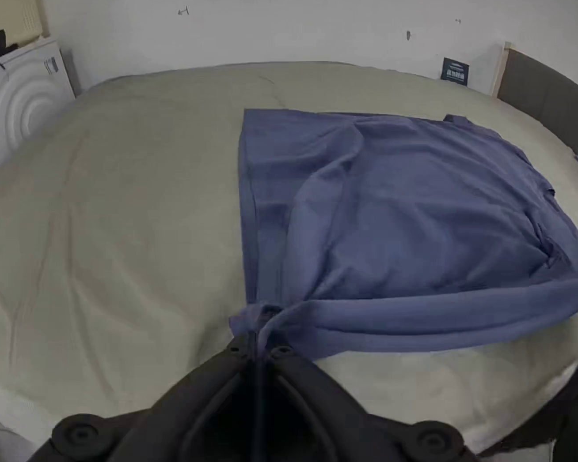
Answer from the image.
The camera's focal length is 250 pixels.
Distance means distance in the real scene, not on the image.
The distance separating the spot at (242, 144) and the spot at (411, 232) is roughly 249 millimeters.
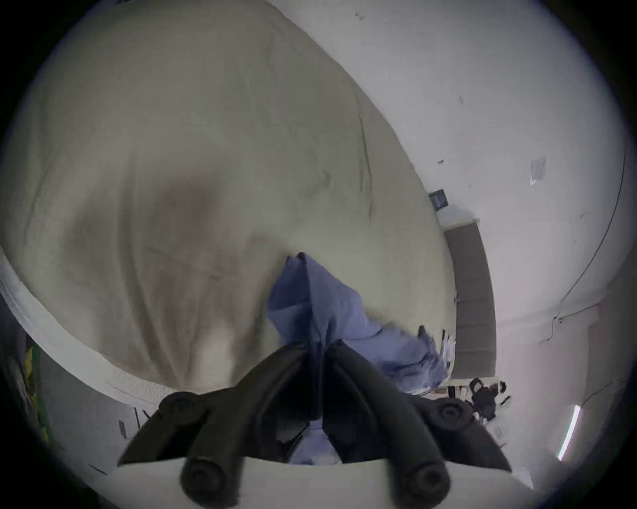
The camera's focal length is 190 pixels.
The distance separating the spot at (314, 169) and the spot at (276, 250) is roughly 125 millimeters.
